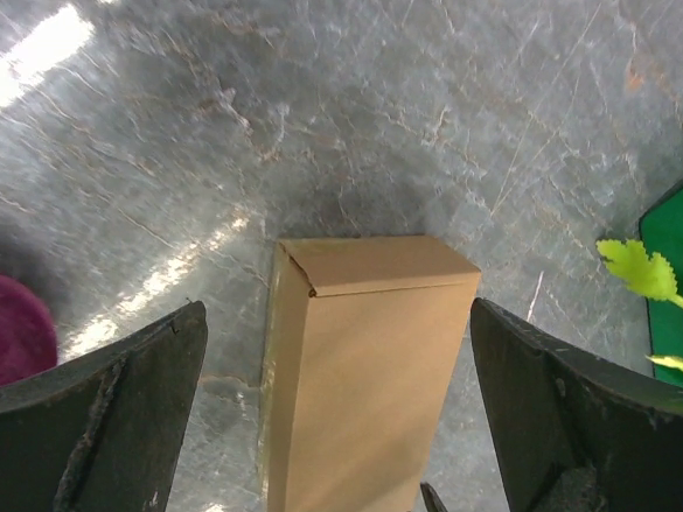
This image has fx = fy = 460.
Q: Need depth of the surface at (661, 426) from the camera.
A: 6.1 cm
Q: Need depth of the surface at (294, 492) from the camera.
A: 24.4 cm
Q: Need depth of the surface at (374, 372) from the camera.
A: 22.9 cm
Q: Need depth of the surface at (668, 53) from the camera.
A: 28.2 cm
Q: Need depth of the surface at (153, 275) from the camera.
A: 22.0 cm
